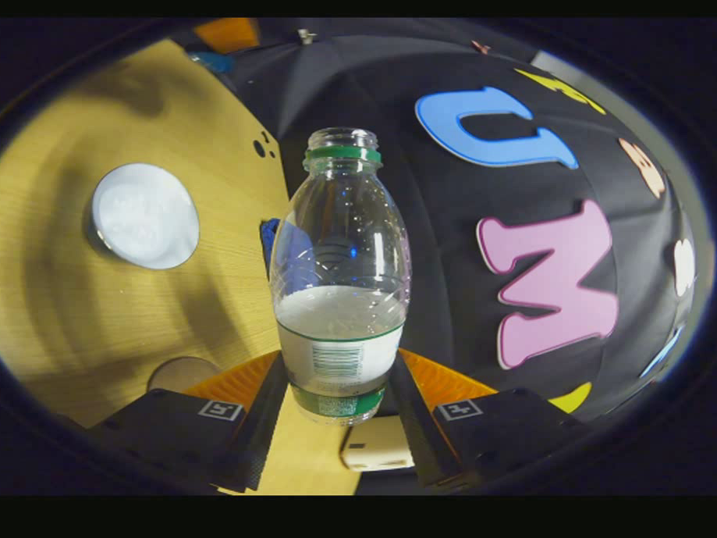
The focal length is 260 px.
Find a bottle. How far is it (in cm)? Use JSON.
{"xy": [340, 288], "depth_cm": 9.7}
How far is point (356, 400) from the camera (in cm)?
11.9
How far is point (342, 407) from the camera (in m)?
0.120
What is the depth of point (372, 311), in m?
0.100
